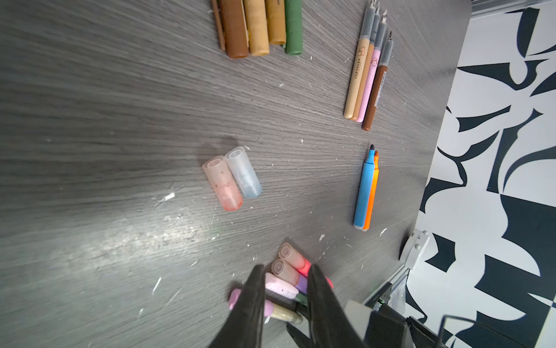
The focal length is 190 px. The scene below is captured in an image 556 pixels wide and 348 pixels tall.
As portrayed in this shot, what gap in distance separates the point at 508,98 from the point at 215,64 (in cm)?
77.2

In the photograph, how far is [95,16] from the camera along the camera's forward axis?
0.088 m

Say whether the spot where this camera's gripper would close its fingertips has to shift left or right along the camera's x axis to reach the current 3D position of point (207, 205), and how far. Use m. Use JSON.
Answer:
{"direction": "left", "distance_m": 0.056}

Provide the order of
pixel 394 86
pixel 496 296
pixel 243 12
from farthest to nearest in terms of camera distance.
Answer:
1. pixel 496 296
2. pixel 394 86
3. pixel 243 12

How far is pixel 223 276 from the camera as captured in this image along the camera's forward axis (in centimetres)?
16.5

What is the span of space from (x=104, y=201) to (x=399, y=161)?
0.440 m

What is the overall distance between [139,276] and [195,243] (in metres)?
0.035

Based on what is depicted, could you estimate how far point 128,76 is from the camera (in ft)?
0.326

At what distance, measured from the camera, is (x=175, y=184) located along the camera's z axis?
0.125 meters

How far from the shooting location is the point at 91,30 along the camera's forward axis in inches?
3.46

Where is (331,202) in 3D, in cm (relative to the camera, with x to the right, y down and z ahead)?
(6.1, 4.5, 25.6)

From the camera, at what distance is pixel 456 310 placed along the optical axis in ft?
1.960

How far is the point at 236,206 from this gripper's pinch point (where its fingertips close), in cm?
6.3

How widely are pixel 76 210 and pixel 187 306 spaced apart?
0.100 metres

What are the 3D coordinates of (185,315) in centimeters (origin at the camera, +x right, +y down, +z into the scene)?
(-7.7, 10.7, 14.9)

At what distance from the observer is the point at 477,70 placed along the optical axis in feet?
1.869

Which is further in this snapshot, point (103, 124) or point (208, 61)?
point (208, 61)

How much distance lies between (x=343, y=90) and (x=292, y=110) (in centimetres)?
8.1

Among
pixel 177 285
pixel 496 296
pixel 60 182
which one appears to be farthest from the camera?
pixel 496 296

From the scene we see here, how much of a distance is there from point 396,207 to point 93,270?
497mm

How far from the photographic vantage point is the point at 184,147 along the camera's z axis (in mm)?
124

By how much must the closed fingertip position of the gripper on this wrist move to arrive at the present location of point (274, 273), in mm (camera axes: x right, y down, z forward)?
(-9, 50, 102)

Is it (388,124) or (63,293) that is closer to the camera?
(63,293)

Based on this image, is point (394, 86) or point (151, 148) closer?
point (151, 148)

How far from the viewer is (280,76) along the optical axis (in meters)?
0.161

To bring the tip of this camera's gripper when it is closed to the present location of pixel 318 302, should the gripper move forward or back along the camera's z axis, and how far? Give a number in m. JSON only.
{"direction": "back", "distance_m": 0.025}

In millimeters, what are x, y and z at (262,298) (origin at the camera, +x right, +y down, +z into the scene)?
(-9, 50, 79)
